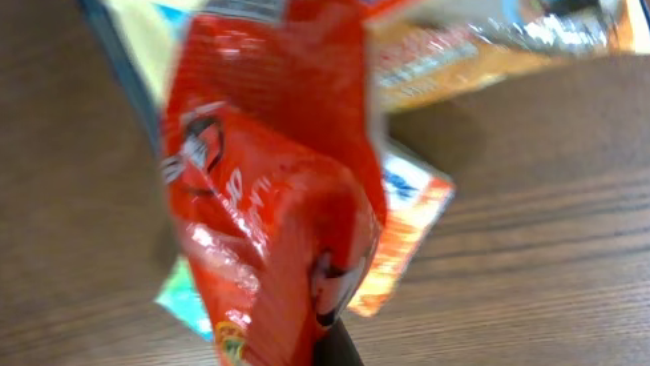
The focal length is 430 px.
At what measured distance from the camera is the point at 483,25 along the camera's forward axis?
0.167 metres

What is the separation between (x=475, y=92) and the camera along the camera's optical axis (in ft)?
0.651

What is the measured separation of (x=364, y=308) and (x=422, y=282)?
0.033 meters

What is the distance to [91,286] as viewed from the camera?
27.3 centimetres

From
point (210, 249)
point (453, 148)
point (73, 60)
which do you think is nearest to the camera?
point (210, 249)

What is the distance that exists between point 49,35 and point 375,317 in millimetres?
248

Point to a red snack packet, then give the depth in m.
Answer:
(277, 190), 0.074 m

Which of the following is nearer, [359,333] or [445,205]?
[445,205]

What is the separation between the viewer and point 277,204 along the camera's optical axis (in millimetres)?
73

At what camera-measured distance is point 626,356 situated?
7.94 inches

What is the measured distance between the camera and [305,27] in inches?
3.95

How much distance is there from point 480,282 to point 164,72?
0.184 m

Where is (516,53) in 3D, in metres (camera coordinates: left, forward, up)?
(-0.076, 0.171, 0.051)

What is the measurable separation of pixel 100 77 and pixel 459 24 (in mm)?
199

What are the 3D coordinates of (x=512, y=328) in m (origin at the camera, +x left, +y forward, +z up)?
(-0.092, 0.212, -0.071)

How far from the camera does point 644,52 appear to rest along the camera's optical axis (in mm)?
180

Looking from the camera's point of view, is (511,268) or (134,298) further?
(134,298)

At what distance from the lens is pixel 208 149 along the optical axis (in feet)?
0.287
